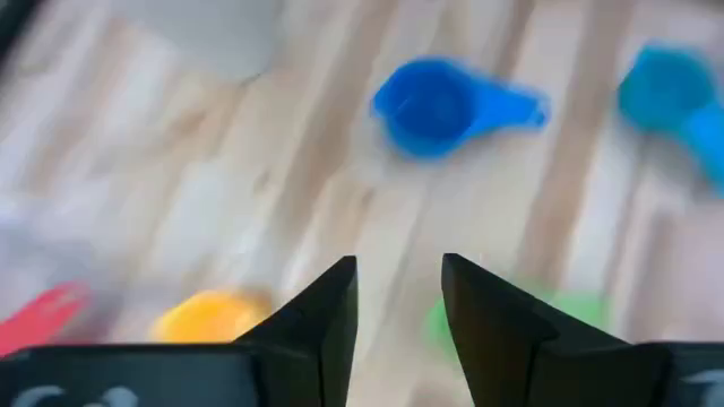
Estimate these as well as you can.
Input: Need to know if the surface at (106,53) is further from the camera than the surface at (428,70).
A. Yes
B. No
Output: A
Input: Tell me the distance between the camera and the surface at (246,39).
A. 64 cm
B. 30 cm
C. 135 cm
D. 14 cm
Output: B
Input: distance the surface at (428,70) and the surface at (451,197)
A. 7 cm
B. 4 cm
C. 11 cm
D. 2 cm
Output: C
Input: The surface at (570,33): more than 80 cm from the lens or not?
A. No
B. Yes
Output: A
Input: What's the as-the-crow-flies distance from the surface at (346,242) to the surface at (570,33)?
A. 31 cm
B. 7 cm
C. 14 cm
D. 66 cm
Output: A
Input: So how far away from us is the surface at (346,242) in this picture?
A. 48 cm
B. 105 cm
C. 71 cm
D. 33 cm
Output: D
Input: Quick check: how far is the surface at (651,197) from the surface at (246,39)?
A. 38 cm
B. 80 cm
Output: A
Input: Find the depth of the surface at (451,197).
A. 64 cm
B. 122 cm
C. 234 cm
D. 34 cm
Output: D
